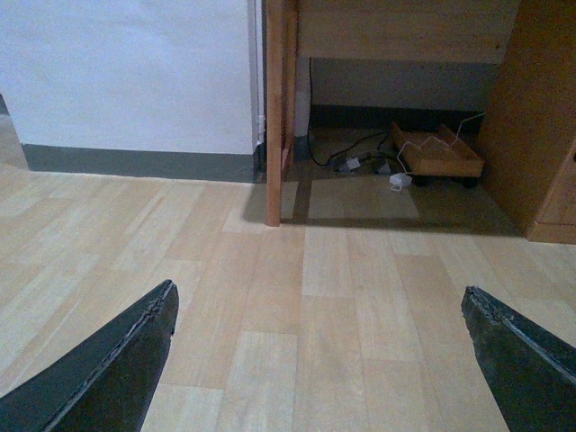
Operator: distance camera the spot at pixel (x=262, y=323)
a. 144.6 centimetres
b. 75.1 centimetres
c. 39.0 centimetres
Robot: b. 75.1 centimetres
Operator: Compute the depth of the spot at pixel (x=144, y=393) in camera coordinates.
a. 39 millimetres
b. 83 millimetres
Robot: b. 83 millimetres
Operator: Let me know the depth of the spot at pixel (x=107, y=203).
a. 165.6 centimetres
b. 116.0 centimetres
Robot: b. 116.0 centimetres
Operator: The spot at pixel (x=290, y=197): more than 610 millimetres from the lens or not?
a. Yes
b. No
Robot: a. Yes
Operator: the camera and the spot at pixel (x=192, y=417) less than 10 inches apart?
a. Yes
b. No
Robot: b. No
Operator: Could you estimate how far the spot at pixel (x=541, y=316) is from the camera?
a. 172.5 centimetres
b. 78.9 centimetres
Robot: b. 78.9 centimetres
